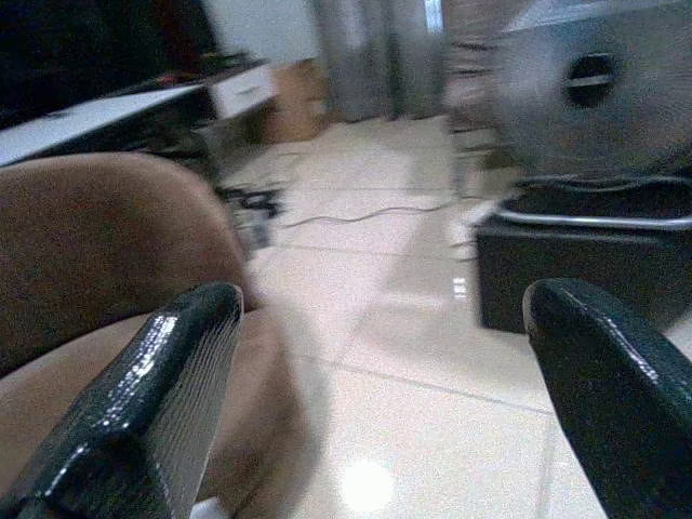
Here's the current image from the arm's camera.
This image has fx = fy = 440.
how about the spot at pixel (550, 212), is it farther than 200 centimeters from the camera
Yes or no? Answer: No
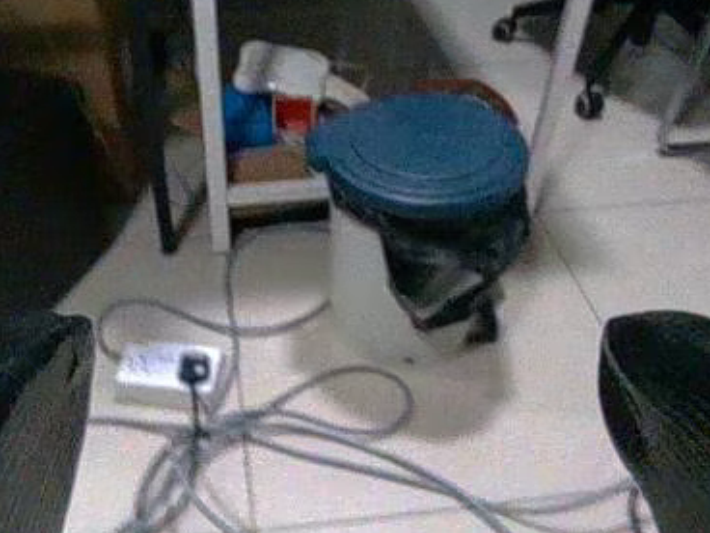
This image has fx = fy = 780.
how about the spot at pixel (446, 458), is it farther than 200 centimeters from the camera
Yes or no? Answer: No
